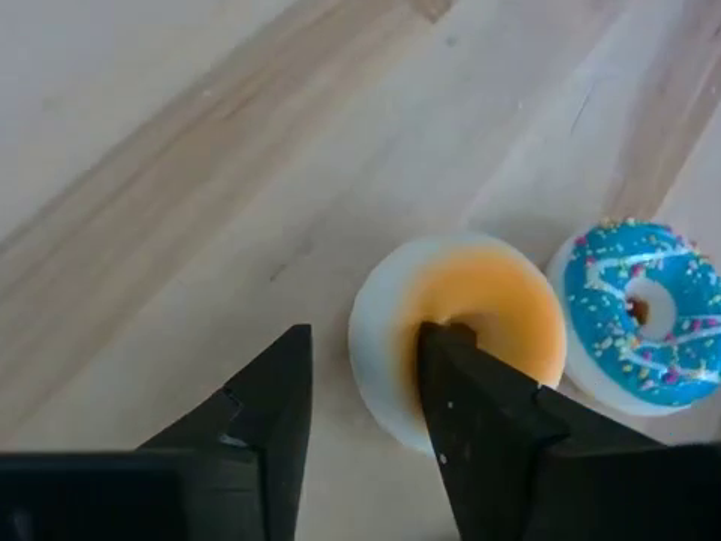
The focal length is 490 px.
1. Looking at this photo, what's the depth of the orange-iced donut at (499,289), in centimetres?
I'd say 9.7 centimetres.
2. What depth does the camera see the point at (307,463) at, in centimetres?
Roughly 9.4 centimetres.
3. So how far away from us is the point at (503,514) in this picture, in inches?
2.8 inches, roughly.
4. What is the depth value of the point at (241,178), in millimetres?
Its depth is about 107 millimetres.
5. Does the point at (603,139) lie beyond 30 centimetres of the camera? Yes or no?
No
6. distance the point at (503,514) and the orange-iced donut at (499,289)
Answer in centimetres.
Somewhere around 4.1 centimetres.
